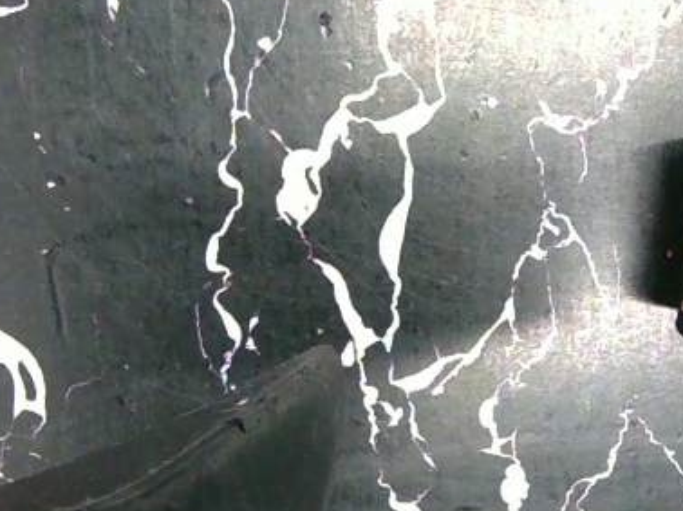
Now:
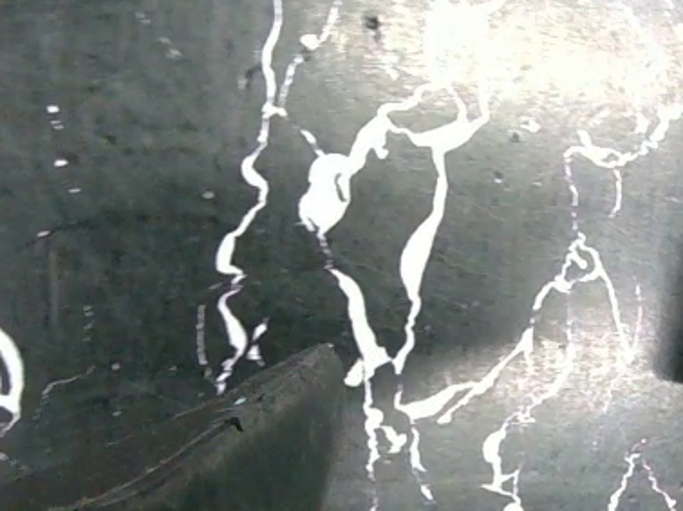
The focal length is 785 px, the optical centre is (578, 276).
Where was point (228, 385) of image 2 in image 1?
[230, 376]
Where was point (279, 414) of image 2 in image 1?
on the gripper
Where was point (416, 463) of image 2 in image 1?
[415, 433]
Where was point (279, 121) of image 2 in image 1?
[246, 124]
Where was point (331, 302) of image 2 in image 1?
[316, 290]
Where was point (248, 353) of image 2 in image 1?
[245, 344]
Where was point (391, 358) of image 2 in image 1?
[380, 337]
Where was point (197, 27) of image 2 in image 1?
[159, 43]
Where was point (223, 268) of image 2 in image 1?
[212, 267]
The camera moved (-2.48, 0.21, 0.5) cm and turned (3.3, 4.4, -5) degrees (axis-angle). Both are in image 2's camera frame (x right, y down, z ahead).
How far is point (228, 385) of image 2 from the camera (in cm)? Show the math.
Match in image 1: (230, 376)
Lens distortion: small
With the camera's turn undone = (230, 376) rotated by (-3.3, -4.4, 5) degrees = (142, 392)
Shift in x = 142 - 228 = -86 px
Pixels from centre = 142 - 578 = -436 px
Depth = (focal length * move right - pixels from centre * move ahead) / shift = (785 * (-2.48) - (-436) * 0.5) / (-86) = (-1946.8 - (-218)) / (-86) = -1728.8 / (-86) = 20.1 cm
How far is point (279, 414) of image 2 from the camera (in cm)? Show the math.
Match in image 1: it moves with the camera, so can't triangulate
Depth: about 11.7 cm
